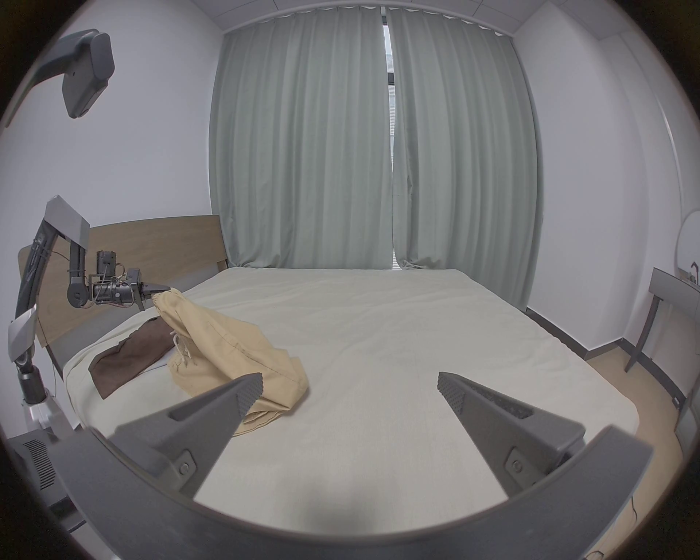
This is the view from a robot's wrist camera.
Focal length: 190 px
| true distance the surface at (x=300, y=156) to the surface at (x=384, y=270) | 106 cm |
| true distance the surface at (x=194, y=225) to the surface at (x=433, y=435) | 170 cm |
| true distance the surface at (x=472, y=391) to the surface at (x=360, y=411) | 36 cm |
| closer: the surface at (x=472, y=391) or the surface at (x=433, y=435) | The surface at (x=472, y=391) |
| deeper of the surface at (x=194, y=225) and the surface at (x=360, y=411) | The surface at (x=194, y=225) |
